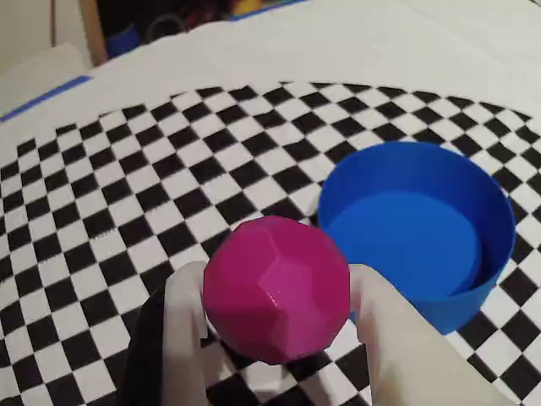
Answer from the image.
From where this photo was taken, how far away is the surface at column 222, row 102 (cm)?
The surface at column 222, row 102 sits 34.7 cm from the camera.
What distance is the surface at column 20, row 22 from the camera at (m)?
The camera is separated from the surface at column 20, row 22 by 0.846 m.
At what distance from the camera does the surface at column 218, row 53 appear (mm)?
The surface at column 218, row 53 has a depth from the camera of 401 mm.
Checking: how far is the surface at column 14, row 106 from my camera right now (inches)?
The range from the camera to the surface at column 14, row 106 is 29.5 in.
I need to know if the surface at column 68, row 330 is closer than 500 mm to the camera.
yes
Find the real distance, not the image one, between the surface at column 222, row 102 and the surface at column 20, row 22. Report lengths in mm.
distance from the surface at column 222, row 102 to the surface at column 20, row 22 is roughly 887 mm
